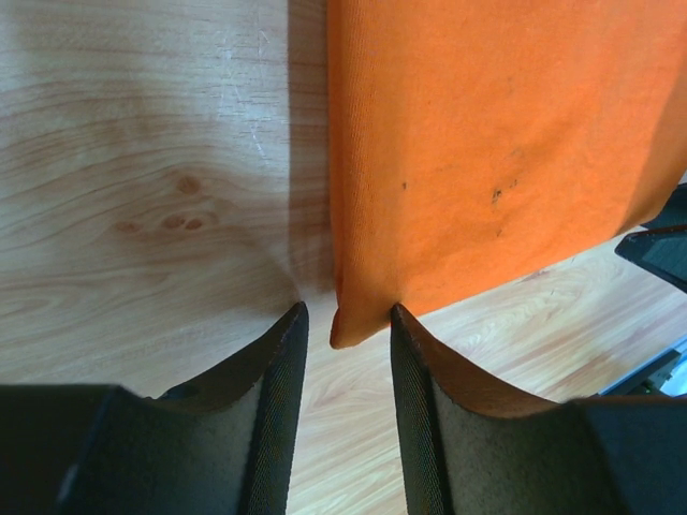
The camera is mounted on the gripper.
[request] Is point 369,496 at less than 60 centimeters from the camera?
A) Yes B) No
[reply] A)
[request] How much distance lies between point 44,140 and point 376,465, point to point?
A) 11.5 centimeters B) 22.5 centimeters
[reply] B)
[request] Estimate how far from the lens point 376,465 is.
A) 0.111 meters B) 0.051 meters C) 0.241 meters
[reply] C)
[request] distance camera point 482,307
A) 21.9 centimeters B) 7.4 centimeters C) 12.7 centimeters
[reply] A)
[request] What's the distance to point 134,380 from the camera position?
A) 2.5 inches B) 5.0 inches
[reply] B)
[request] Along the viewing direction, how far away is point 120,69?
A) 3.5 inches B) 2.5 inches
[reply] A)
